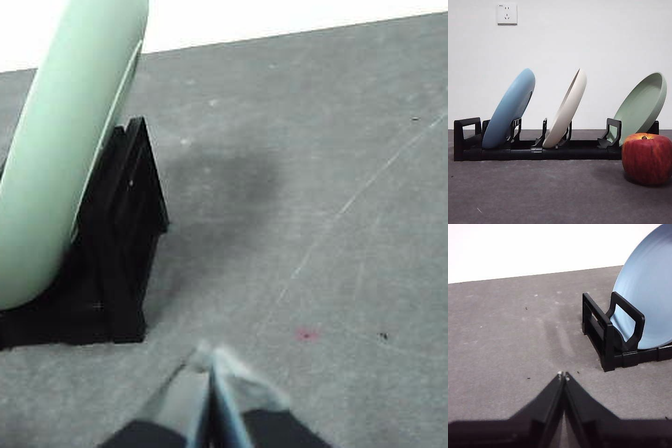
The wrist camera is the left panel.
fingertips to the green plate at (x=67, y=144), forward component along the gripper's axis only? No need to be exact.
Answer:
Around 12 centimetres
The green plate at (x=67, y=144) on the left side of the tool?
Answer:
Yep
